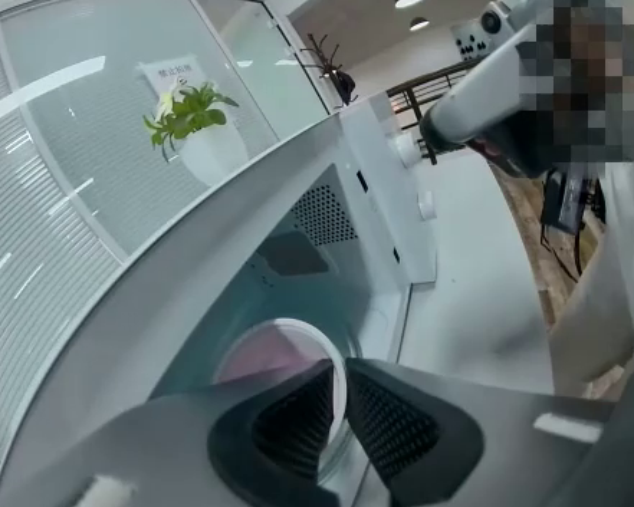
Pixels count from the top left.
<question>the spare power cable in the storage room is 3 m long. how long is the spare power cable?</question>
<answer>3 m</answer>
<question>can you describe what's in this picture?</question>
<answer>a dark two-fingered gripper reaches toward a round white-rimmed container with something pink in it inside an open white microwave-like box, with a green plant in a white pot and another robot arm nearby.</answer>
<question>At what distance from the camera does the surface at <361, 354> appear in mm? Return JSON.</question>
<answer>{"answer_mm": 216}</answer>
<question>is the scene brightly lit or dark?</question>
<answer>fairly brightly lit</answer>
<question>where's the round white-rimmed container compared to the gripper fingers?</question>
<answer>it's right by the tips of the gripper fingers, inside the open white appliance.</answer>
